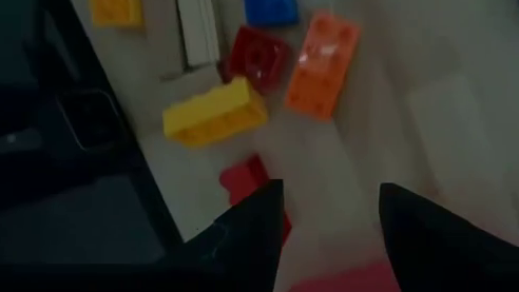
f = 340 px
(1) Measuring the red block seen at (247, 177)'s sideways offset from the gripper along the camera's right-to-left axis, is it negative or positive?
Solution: positive
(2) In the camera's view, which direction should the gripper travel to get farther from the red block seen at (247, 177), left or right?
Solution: right
